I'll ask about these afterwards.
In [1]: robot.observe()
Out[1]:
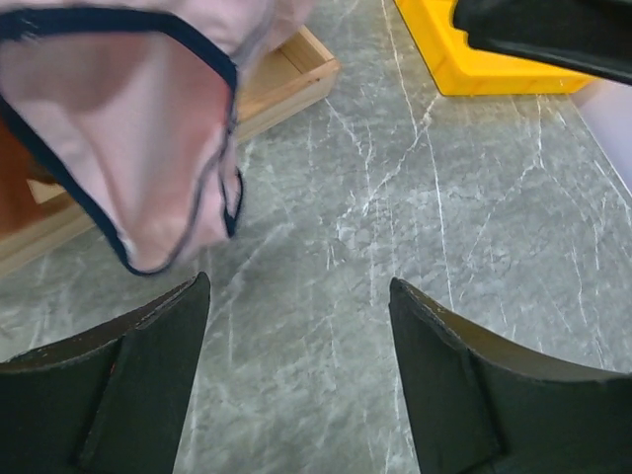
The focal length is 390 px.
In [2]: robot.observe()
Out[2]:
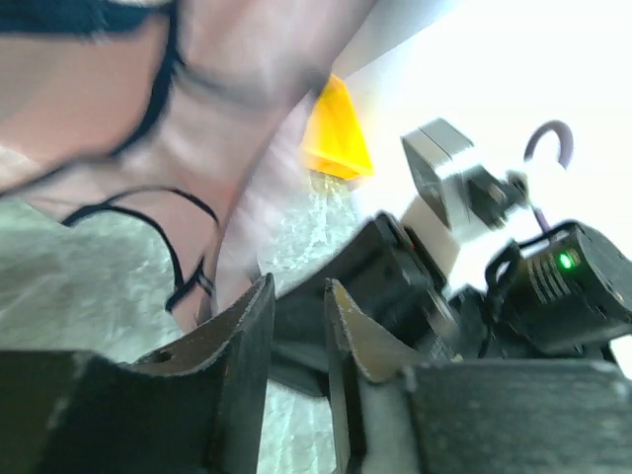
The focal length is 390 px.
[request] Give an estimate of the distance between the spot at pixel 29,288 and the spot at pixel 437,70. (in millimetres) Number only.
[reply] 835
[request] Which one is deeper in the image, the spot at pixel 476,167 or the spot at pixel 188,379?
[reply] spot at pixel 476,167
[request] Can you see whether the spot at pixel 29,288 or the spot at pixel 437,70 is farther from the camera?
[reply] spot at pixel 437,70
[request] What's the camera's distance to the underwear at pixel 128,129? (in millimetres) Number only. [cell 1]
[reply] 178
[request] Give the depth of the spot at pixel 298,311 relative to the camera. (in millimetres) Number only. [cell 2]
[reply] 203
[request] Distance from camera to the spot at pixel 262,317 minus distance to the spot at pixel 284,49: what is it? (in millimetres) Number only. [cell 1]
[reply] -123
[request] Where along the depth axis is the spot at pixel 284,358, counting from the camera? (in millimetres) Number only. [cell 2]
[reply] 215
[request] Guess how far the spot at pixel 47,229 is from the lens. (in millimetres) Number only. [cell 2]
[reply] 320
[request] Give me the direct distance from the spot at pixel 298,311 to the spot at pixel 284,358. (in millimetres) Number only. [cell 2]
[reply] 31
